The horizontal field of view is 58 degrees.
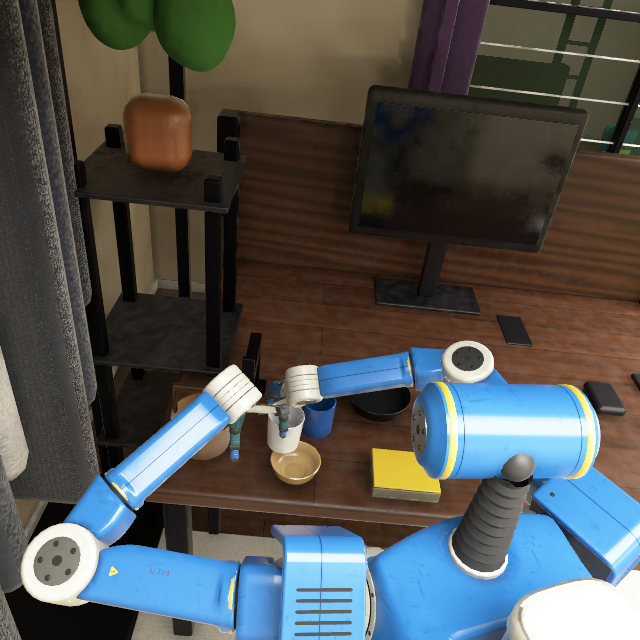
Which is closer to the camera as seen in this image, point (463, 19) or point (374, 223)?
point (374, 223)

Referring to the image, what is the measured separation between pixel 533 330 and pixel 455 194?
56.8cm

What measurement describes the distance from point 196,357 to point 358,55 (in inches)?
67.20

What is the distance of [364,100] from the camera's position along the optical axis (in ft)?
8.996

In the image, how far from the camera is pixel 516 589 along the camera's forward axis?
72.8 centimetres

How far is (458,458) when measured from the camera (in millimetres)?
650

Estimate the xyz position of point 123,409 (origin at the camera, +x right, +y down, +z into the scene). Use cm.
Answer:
(-65.0, 29.6, 192.2)

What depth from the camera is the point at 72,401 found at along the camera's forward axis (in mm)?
1247

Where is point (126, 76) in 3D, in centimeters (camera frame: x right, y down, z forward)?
(-84.4, -106.2, 253.4)

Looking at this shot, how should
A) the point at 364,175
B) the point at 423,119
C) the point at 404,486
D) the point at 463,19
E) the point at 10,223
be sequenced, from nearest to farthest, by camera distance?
the point at 10,223, the point at 404,486, the point at 423,119, the point at 364,175, the point at 463,19

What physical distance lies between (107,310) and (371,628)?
2171 mm

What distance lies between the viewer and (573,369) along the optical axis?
1865 millimetres

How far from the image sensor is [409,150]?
1767 mm

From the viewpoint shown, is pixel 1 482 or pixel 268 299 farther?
pixel 268 299

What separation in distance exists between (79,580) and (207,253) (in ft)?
2.795

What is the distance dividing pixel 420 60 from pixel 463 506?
6.270 feet

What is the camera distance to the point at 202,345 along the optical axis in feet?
5.625

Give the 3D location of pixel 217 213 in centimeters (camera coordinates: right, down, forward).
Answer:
(-24.1, -25.1, 136.8)

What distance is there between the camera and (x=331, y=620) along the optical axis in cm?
68.7

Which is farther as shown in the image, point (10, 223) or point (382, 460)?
point (382, 460)

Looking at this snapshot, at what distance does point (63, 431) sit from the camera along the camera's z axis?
127.8 centimetres

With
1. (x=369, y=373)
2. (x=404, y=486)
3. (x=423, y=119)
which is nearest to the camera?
(x=369, y=373)

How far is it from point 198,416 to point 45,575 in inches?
10.90
